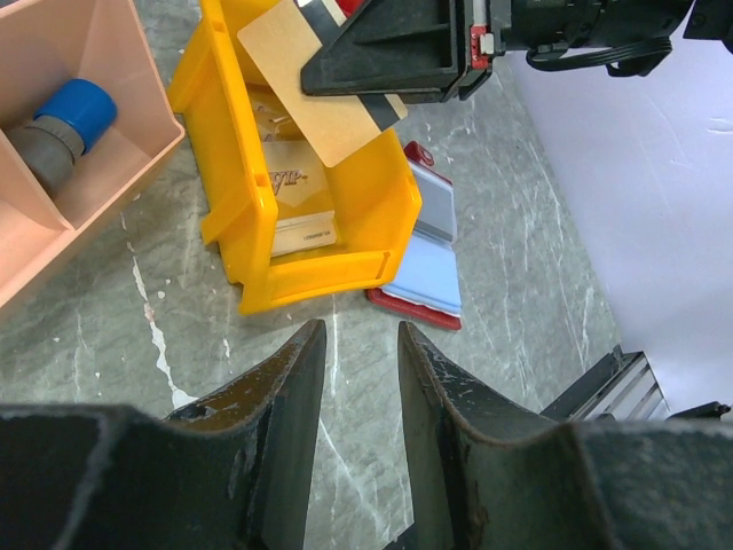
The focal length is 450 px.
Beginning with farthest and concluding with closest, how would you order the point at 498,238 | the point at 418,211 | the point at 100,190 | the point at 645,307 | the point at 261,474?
1. the point at 645,307
2. the point at 498,238
3. the point at 418,211
4. the point at 100,190
5. the point at 261,474

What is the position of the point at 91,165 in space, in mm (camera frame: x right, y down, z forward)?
(-150, -62, 243)

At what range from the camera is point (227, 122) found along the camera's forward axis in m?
0.25

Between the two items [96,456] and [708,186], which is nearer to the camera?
[96,456]

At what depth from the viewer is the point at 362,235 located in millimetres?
331

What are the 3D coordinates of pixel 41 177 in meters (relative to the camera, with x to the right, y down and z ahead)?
(-0.147, -0.046, 0.201)

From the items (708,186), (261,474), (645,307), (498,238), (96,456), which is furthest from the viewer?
(645,307)

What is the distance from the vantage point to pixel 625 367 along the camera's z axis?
0.62m

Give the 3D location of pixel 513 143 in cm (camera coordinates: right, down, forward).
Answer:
(20.0, -18.1, 60.2)

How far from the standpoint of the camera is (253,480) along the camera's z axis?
66 mm

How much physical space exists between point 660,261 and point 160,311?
64.5cm

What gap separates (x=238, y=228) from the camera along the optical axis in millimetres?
241

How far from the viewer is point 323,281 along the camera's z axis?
27.8 cm

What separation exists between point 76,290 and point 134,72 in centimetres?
11.3

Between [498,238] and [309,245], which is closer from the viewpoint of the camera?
[309,245]

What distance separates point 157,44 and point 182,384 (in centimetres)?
22.5

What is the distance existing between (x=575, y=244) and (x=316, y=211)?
1.471ft

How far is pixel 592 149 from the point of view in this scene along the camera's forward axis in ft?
2.13

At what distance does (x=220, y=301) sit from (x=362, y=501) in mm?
157

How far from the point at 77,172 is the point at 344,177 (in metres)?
0.17

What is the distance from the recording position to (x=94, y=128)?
0.23 meters

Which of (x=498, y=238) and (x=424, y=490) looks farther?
(x=498, y=238)

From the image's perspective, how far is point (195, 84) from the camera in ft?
0.88
